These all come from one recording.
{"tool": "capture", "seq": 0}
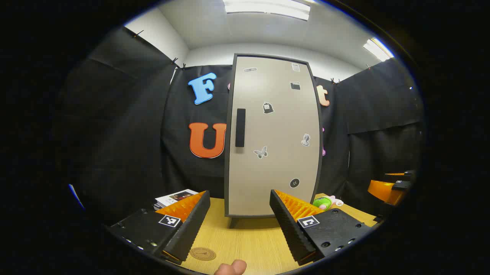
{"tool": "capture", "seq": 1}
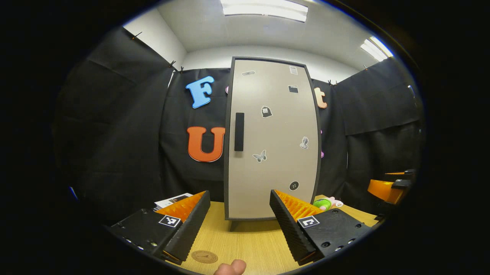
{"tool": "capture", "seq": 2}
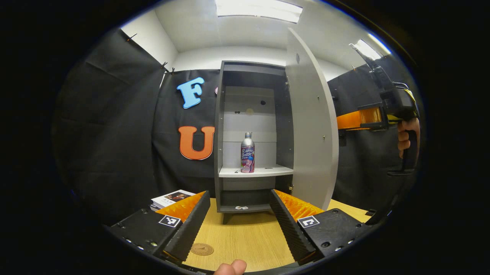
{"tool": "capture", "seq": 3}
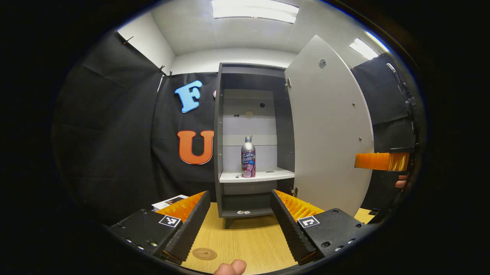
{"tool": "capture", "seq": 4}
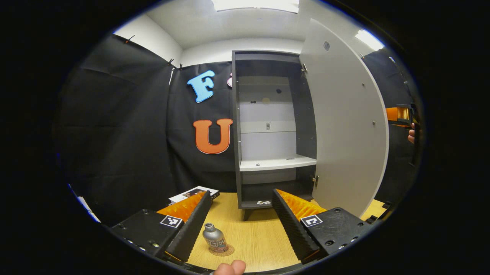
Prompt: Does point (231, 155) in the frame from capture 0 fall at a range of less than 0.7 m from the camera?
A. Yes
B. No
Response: A

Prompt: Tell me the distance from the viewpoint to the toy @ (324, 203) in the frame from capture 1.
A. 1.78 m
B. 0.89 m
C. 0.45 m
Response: C

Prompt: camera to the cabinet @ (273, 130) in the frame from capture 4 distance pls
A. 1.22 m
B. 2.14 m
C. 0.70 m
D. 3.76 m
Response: C

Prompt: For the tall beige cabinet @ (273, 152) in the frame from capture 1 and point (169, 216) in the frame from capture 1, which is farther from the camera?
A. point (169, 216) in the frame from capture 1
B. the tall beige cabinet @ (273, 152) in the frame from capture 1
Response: B

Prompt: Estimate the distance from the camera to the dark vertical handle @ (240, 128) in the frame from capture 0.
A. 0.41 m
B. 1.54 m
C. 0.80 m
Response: A

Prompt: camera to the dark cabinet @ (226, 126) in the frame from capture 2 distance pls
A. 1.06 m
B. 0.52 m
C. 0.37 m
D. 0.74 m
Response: D

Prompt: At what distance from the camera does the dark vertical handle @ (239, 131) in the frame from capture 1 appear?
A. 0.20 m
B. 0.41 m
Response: B

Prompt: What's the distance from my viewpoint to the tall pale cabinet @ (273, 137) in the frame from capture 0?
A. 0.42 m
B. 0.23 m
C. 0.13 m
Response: A

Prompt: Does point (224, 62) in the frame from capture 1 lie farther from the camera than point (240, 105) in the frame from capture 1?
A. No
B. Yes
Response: B

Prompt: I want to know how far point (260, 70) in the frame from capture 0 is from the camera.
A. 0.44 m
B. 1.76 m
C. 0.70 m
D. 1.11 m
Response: A

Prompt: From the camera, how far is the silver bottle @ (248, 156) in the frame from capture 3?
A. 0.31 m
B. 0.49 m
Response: B

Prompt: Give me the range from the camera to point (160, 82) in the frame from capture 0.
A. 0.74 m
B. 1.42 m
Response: A

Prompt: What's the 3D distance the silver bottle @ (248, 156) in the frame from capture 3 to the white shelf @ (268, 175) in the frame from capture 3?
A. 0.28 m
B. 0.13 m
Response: B

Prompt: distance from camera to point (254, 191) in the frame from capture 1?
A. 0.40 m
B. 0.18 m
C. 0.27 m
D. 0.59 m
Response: A

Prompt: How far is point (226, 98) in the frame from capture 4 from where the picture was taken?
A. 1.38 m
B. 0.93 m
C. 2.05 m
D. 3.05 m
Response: B

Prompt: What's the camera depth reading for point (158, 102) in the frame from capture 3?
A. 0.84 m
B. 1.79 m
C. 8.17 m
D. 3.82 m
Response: A

